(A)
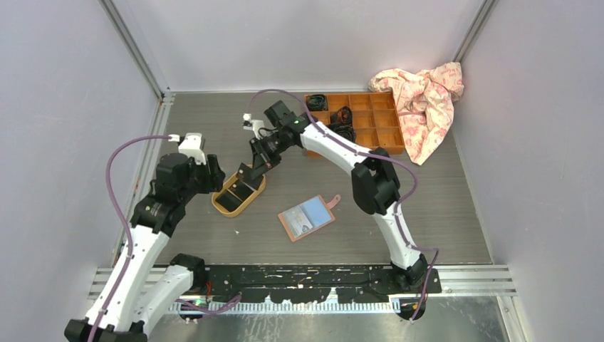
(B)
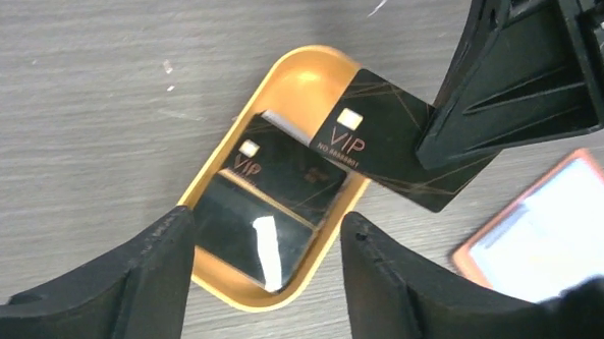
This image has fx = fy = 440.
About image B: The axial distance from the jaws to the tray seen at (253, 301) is 4.0 centimetres.
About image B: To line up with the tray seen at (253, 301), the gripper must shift left.
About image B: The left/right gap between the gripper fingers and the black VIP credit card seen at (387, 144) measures 6.2 centimetres right.
